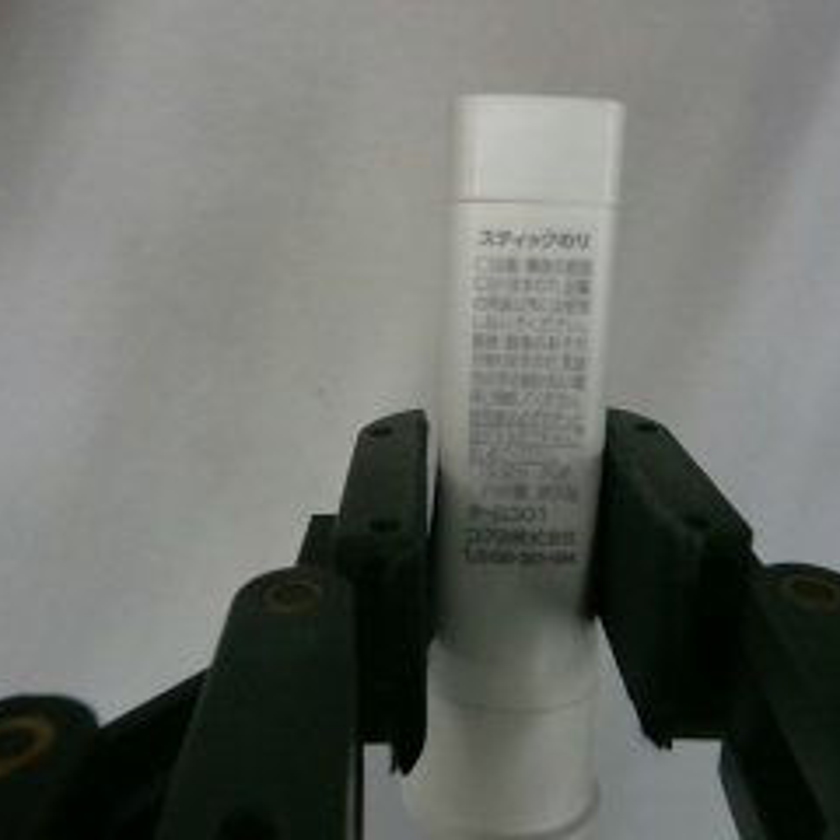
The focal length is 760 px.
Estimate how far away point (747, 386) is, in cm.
18.4
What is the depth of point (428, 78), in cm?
16.5
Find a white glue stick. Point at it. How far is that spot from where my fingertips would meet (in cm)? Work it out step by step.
Where the fingertips would meet: pixel (513, 464), depth ≈ 11.2 cm
White glue stick: pixel (526, 435), depth ≈ 7.9 cm
Forward = object depth − fingertip depth = 7.9 − 11.2 = -3.3 cm
Right of the fingertips ≈ -0.2 cm
Down from the fingertips ≈ -0.5 cm
Distance = √(forward² + right² + down²) = √((-3.3)² + (-0.2)² + (-0.5)²) = 3.3 cm
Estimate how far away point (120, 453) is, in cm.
15.3
